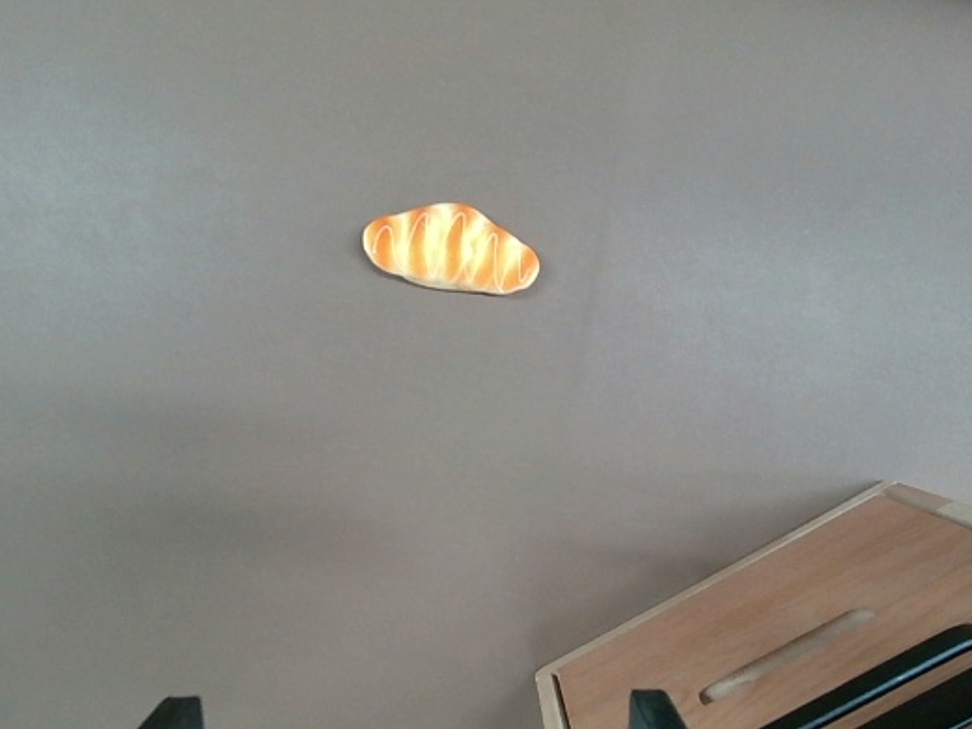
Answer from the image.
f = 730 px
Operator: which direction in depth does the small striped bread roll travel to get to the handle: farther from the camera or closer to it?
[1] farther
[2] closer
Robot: [2] closer
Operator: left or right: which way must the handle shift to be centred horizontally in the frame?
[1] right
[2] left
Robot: [2] left
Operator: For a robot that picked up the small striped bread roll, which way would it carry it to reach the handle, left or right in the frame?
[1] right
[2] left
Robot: [1] right
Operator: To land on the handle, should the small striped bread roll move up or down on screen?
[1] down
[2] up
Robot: [1] down
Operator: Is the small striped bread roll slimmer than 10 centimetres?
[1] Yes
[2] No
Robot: [1] Yes
